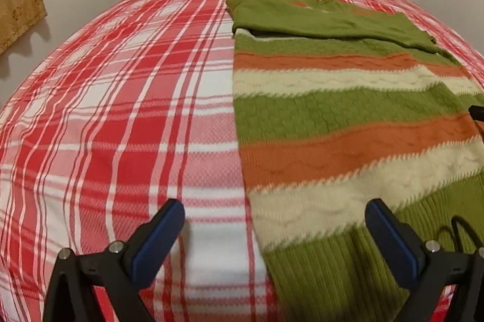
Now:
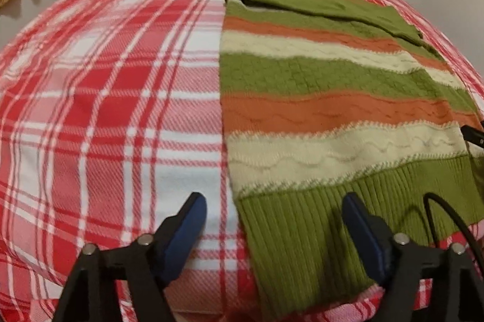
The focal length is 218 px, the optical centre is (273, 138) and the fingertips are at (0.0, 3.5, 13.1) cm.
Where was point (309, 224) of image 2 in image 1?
[335, 270]
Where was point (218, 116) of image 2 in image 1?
[238, 169]
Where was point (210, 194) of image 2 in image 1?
[237, 248]
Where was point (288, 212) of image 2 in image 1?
[314, 262]
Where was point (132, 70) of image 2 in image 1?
[146, 122]
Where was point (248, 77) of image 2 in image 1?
[265, 122]
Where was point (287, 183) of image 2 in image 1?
[312, 234]
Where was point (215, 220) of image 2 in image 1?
[244, 271]
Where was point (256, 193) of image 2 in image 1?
[281, 248]
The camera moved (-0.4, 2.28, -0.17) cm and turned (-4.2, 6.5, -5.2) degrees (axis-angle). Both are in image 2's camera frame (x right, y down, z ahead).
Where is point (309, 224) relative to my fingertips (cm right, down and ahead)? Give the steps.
Match in image 1: (335, 270)
Lens distortion: too large to triangulate
Depth by eye ≈ 12.0 cm
Right of the camera ≈ 2.1 cm
Down from the camera ≈ 5.0 cm
Offset = (right, down, depth) - fingertips = (2.1, 5.0, 12.0) - (0.0, 3.5, 13.1) = (2.1, 1.5, -1.1) cm
Between the fingers? maybe
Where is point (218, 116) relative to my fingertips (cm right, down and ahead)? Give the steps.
Match in image 1: (238, 169)
Lens distortion: small
With the camera's turn undone = (238, 169) rotated by (4.2, -6.5, 5.2) degrees = (210, 149)
Parallax in y = 149 - 116 = 33 px
Pixels from centre = 149 - 138 = 11 px
Depth = (focal length * move down - pixels from centre * move ahead) / parallax = (218 * 2.28 - 11 * (-0.17)) / 33 = (497.04 - (-1.87)) / 33 = 498.91 / 33 = 15.1 cm
Right of the camera = (x - centre x) * depth / focal length = (218 - 273) * 15.1 / 218 = -3.8 cm
Down from the camera = (y - centre y) * depth / focal length = (116 - 138) * 15.1 / 218 = -1.5 cm
Offset = (right, down, depth) - fingertips = (-3.8, -1.5, 15.1) - (0.0, 3.5, 13.1) = (-3.8, -5.0, 2.0) cm
Between the fingers? no
